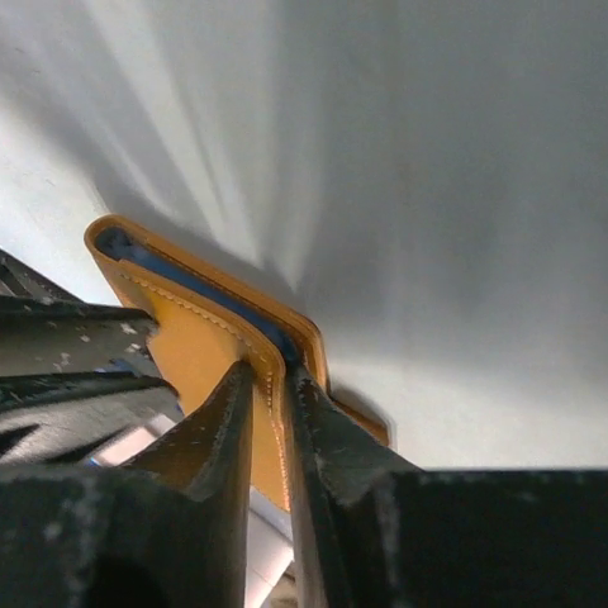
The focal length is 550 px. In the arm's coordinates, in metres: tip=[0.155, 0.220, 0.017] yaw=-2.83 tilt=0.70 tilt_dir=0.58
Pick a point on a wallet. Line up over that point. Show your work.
Wallet: pixel (227, 326)
Going straight down, the gripper lands at: (268, 368)
Error right in the picture ≈ -0.010 m
Error up in the picture ≈ 0.018 m
Picture right, in the arm's axes = (cos(yaw), sin(yaw)) = (cos(-2.83), sin(-2.83)) = (-0.952, -0.307)
Picture up, in the arm's axes = (-sin(yaw), cos(yaw)) = (0.307, -0.952)
Move = error right × picture right + error up × picture up = -0.010 × (-0.952, -0.307) + 0.018 × (0.307, -0.952) = (0.015, -0.014) m
Target = tip + move = (0.155, 0.220) + (0.015, -0.014) = (0.170, 0.206) m
Length of the move = √(0.015² + (-0.014)²) = 0.021 m
Already lined up (within 0.02 m)? 0.021 ≥ 0.02, so no
